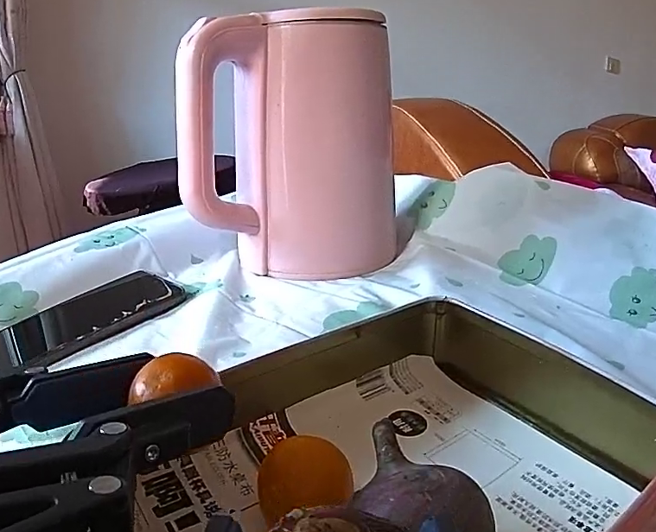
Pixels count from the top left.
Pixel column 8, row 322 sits 35.4 cm from the camera.
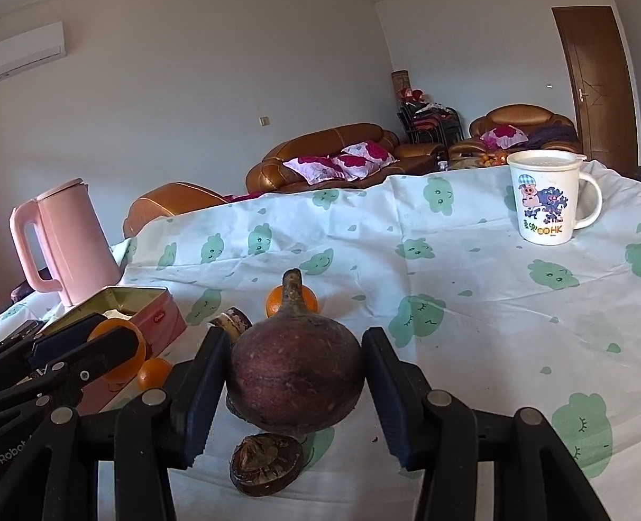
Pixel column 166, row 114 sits 229.3 cm from the camera.
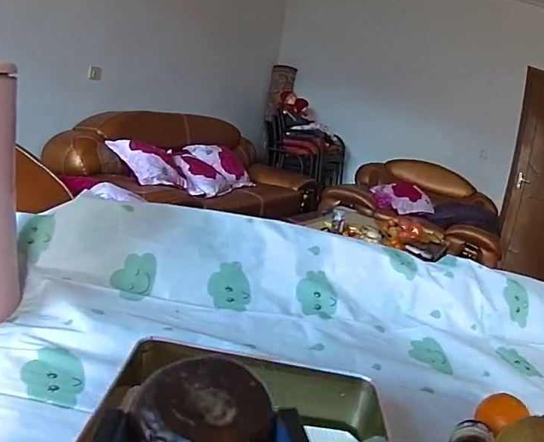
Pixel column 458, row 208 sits 367.7 cm from the camera.
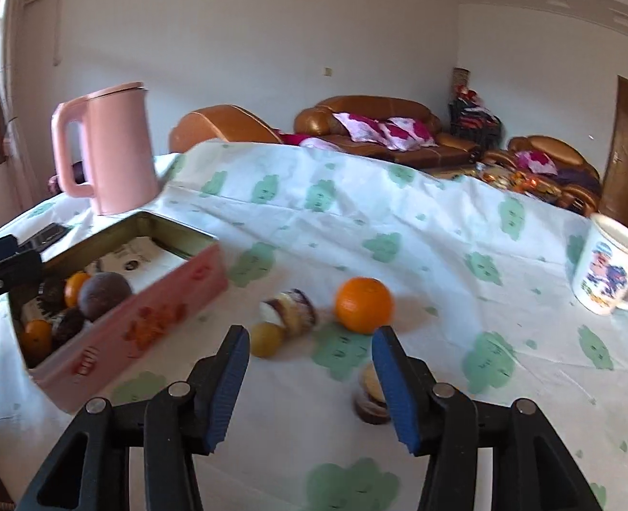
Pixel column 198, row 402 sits 6.8 cm from the camera.
